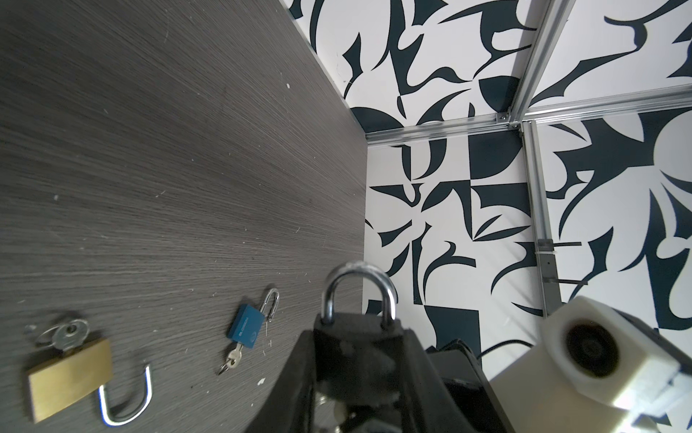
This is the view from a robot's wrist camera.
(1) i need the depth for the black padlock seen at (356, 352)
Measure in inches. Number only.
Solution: 3.3
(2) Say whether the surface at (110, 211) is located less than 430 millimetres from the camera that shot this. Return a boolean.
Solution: True
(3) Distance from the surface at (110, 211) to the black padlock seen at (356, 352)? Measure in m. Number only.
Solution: 0.204
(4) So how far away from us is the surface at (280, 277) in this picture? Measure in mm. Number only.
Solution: 355
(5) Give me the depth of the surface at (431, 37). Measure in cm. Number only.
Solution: 46.0
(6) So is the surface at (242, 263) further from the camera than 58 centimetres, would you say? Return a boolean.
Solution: False
